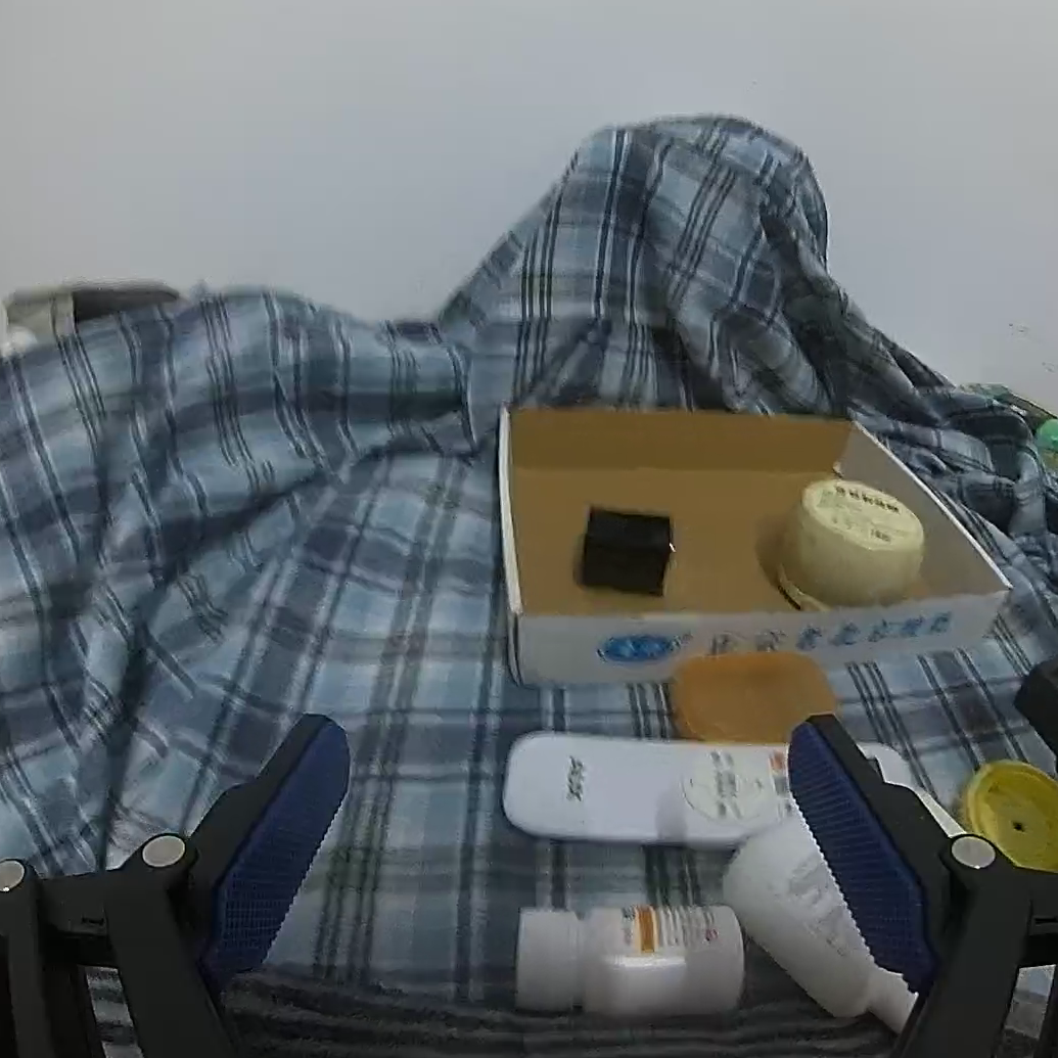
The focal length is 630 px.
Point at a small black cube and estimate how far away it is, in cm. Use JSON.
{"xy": [623, 551], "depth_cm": 28.3}
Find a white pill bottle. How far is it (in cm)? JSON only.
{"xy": [627, 956], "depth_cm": 13.2}
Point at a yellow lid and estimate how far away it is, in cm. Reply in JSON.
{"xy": [1016, 815], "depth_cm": 18.7}
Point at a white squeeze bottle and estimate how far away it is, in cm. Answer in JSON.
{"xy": [806, 910], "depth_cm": 13.4}
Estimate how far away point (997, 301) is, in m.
0.517
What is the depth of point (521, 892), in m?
0.174
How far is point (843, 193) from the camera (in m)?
0.452
